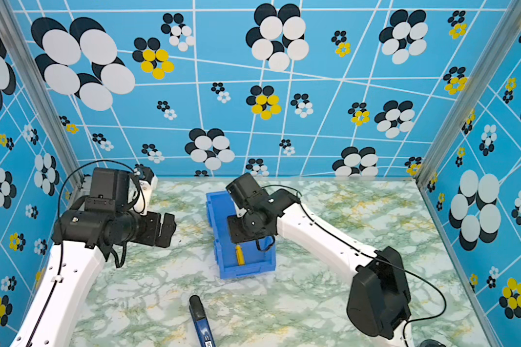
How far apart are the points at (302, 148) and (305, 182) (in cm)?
12.1
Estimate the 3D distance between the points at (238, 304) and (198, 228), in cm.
26.9
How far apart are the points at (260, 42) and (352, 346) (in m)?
0.791
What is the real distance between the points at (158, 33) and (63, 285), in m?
0.691
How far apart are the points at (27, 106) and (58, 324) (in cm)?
76.8
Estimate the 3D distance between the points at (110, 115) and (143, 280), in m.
0.499
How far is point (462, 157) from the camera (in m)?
1.060
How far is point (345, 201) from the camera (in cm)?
116.4
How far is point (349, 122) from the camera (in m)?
1.096
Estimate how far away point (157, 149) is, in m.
1.186
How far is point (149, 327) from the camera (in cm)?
90.6
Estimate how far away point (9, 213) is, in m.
0.915
